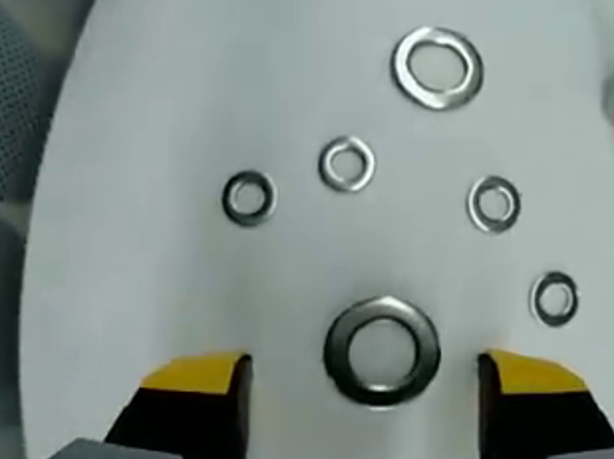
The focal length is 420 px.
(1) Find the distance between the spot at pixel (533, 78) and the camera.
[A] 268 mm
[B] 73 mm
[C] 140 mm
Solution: C
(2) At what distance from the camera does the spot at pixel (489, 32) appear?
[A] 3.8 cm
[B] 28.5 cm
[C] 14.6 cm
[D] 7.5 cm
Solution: C
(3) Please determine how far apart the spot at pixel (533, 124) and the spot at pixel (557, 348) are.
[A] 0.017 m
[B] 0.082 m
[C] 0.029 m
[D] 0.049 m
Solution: B
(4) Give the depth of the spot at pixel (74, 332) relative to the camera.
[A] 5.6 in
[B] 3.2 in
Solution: A
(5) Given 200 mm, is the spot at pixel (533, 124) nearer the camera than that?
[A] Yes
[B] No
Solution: A
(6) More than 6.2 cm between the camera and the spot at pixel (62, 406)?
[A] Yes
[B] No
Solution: A
